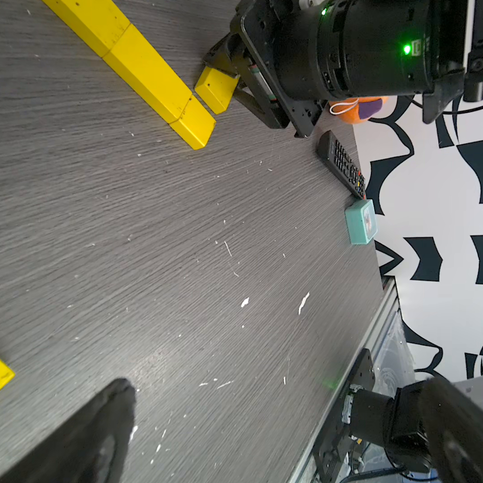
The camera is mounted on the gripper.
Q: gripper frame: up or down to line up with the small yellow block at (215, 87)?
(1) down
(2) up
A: (2)
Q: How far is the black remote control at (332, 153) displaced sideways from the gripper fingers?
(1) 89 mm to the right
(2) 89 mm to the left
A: (1)
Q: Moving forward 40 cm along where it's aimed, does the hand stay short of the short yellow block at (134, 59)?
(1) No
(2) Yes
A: (1)
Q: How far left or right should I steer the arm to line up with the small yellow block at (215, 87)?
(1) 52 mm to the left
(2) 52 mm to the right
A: (1)
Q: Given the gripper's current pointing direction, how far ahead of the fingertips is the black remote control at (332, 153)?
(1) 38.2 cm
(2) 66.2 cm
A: (1)
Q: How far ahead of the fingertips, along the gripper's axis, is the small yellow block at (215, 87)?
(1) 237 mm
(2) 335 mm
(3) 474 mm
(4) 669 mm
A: (1)
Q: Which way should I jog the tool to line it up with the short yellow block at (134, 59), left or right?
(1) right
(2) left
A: (2)
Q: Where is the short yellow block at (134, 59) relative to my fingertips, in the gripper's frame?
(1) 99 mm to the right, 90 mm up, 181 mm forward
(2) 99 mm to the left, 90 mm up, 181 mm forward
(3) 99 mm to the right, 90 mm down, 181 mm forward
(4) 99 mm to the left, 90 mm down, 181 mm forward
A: (2)
